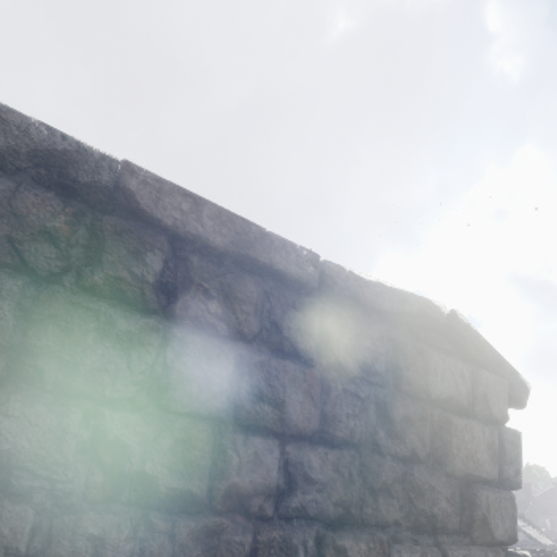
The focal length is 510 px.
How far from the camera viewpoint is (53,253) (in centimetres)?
211

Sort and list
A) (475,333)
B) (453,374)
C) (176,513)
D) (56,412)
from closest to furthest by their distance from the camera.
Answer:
1. (56,412)
2. (176,513)
3. (453,374)
4. (475,333)

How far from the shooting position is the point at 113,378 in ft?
6.90

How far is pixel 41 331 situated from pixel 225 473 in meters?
1.03

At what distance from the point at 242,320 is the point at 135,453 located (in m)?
0.86

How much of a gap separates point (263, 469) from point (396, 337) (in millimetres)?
1363

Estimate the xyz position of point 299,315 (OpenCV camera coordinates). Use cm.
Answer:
(12, 22, 285)

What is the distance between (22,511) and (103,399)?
1.65 feet

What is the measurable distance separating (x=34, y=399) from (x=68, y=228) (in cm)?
73

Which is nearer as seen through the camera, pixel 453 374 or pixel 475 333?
pixel 453 374

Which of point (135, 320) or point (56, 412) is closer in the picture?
point (56, 412)

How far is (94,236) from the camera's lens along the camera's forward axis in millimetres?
2245

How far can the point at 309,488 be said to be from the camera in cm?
255

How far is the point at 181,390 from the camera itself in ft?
7.47

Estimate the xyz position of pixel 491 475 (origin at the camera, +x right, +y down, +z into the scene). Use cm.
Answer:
(155, 144, 351)

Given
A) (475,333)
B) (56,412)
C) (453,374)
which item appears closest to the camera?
(56,412)

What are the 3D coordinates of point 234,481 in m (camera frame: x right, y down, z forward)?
(-0.21, 0.97, 2.30)

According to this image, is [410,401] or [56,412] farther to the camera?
[410,401]

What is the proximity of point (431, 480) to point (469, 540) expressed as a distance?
1.83 ft

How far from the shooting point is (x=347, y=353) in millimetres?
3004

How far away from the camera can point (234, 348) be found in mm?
2523

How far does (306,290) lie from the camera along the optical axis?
9.64 feet

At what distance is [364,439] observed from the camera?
9.51 ft
